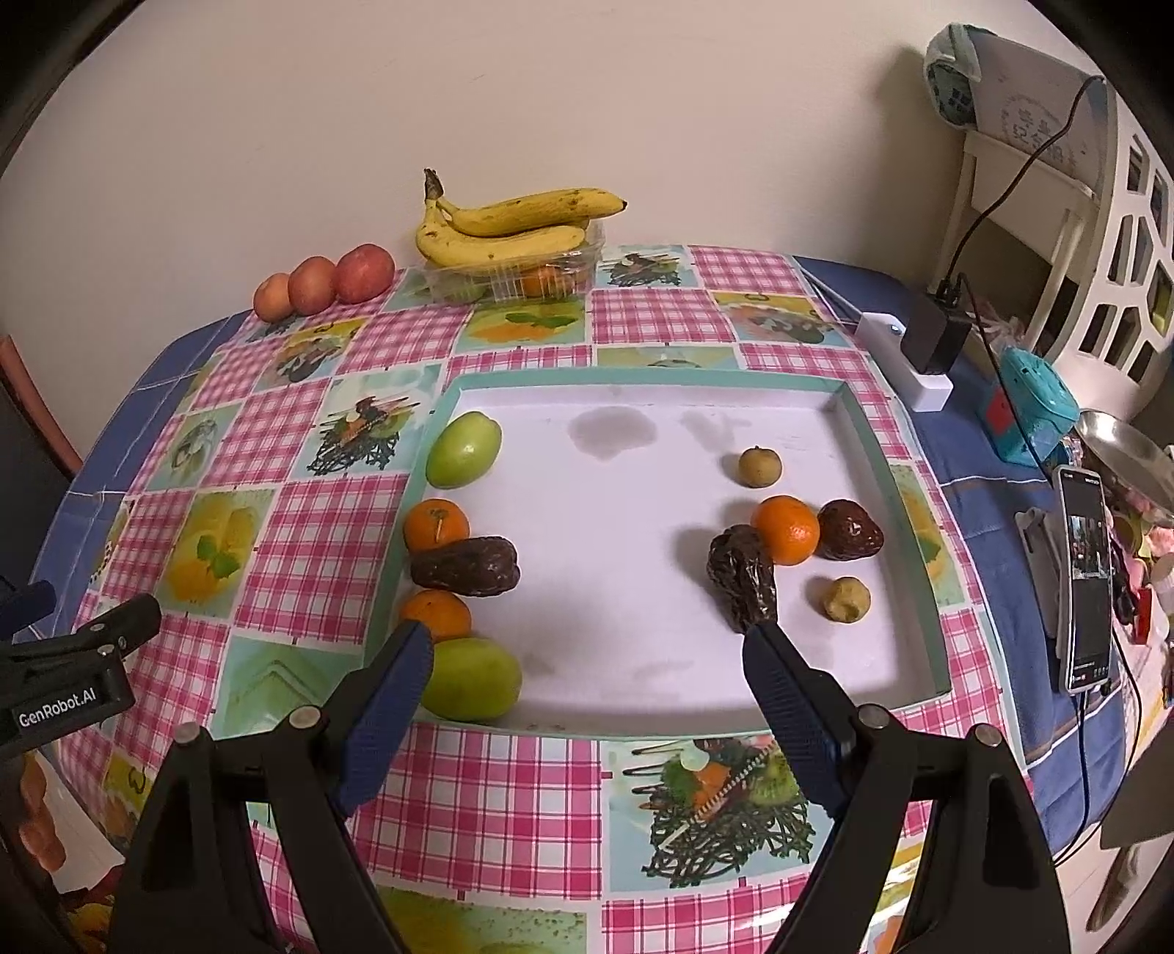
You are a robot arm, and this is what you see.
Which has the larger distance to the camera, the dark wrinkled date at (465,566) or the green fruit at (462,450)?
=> Given the dark wrinkled date at (465,566) and the green fruit at (462,450), the farther one from the lens is the green fruit.
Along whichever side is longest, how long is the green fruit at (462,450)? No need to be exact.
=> The longest visible dimension of the green fruit at (462,450) is 5 cm.
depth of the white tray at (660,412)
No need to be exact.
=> Looking through the camera, the white tray at (660,412) is about 31 cm away.
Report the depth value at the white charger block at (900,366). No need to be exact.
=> The depth of the white charger block at (900,366) is 31 cm.
